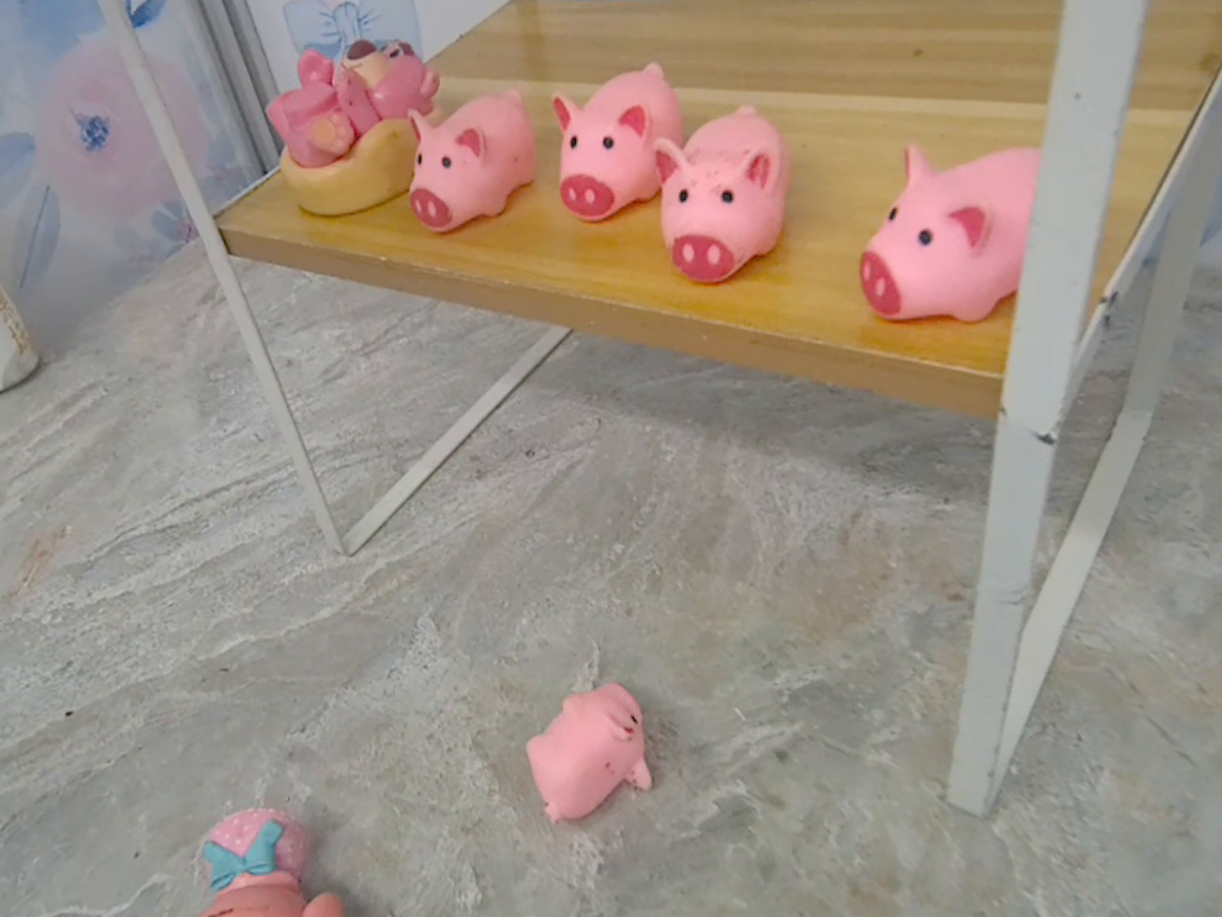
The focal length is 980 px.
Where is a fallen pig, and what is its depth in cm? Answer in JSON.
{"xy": [588, 752], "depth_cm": 33.0}
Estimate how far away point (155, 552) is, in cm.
50.6
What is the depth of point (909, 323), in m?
0.230
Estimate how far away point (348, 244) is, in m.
0.326
